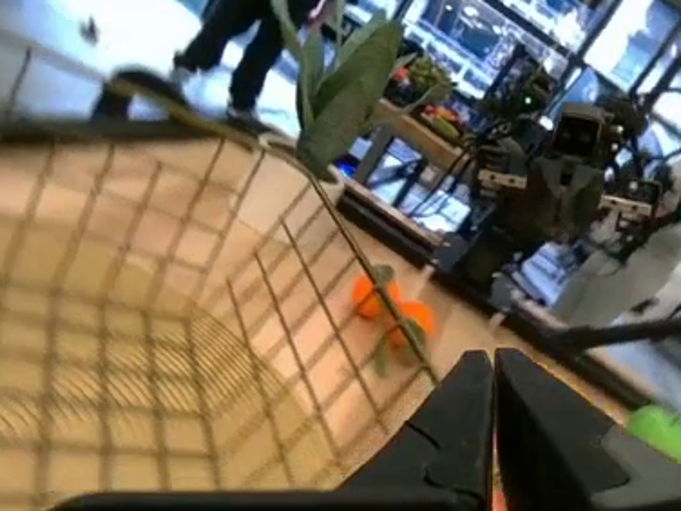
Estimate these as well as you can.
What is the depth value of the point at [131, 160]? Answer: I'd say 55.8 cm.
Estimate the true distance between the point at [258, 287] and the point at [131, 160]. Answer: Close to 18.0 cm.
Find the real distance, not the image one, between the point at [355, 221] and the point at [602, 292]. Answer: Roughly 161.3 cm in a straight line.
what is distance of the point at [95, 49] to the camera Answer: It's about 328.5 cm away.
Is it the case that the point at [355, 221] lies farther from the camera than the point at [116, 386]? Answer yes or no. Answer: yes
